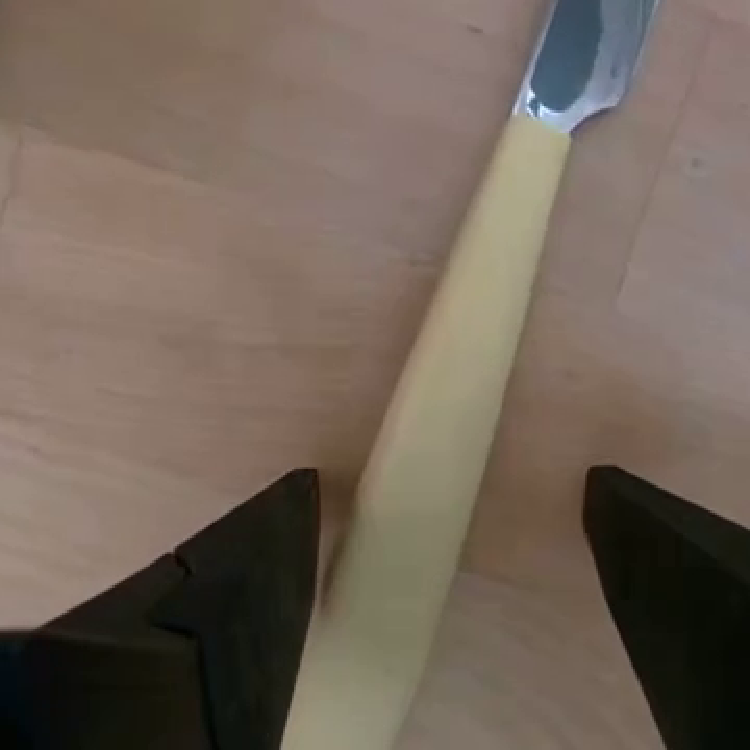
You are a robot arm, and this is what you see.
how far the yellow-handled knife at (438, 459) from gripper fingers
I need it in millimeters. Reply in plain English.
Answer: Right now, the yellow-handled knife at (438, 459) is 10 mm from the gripper tips.
